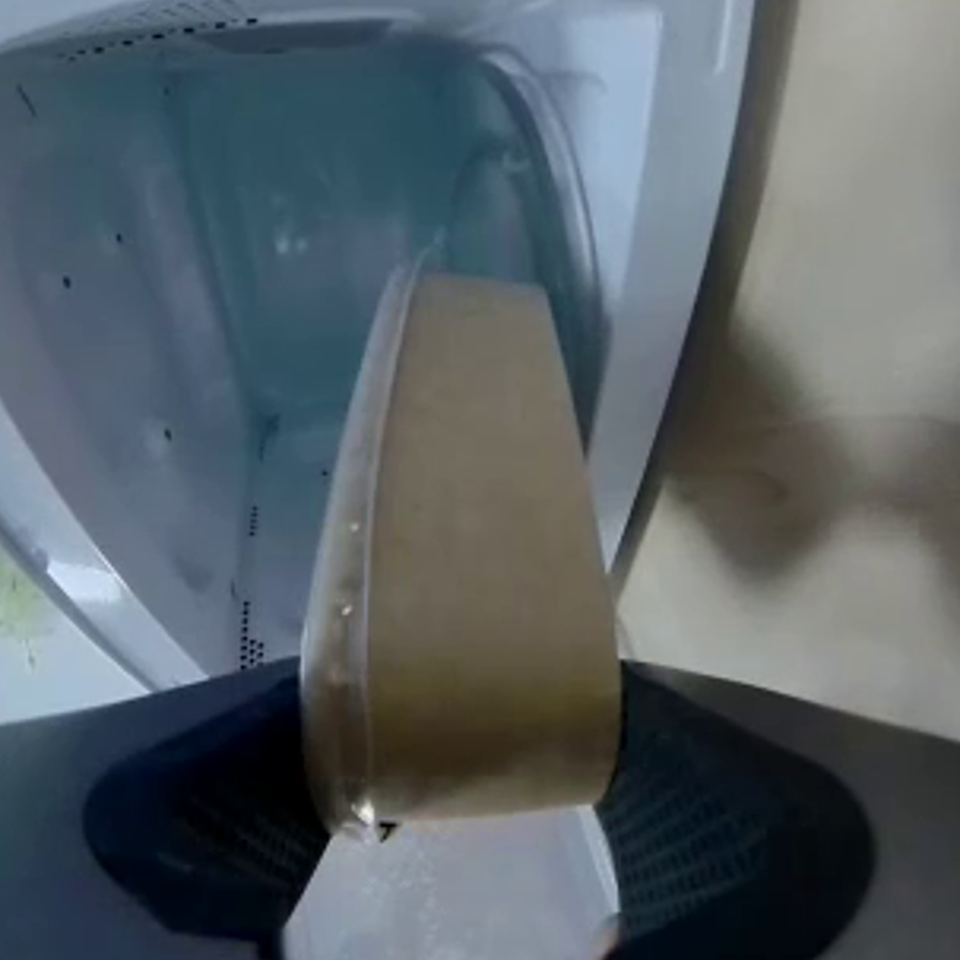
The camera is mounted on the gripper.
- the container at (448, 530) breadth (meters): 0.055
